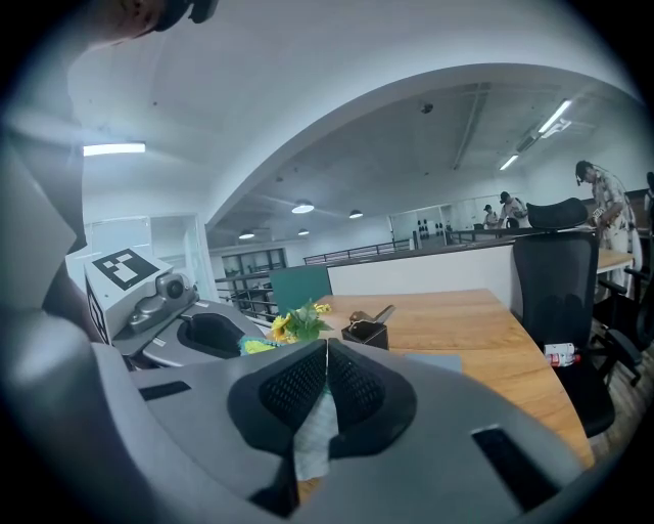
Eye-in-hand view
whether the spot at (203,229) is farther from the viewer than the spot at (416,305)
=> yes
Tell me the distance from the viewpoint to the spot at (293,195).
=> 416.7 cm
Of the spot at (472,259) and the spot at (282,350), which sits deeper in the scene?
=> the spot at (472,259)
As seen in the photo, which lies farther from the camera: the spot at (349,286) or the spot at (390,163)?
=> the spot at (390,163)
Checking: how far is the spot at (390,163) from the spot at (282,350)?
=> 462.1 cm
